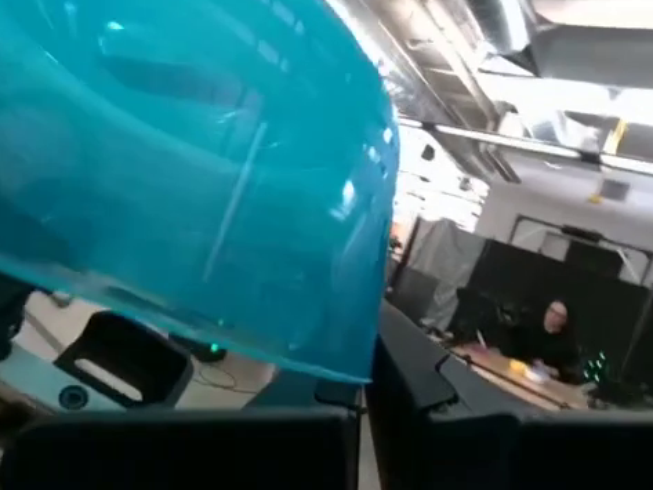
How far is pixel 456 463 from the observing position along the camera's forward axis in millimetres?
52

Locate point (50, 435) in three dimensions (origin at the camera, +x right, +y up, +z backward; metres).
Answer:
(-0.021, -0.014, -0.033)

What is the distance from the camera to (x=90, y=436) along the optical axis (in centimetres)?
3.3

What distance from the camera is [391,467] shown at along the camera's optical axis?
0.261ft

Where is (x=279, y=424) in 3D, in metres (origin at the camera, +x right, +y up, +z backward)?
(-0.004, -0.014, -0.034)

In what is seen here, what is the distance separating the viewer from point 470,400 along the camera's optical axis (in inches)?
2.37

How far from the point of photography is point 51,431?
3.3 cm

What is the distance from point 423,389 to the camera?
2.54 inches

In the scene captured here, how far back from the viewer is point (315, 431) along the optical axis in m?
0.034

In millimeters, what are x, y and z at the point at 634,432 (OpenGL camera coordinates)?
(24, -14, -34)

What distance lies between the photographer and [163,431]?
34 millimetres

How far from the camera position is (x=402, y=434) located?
71 mm
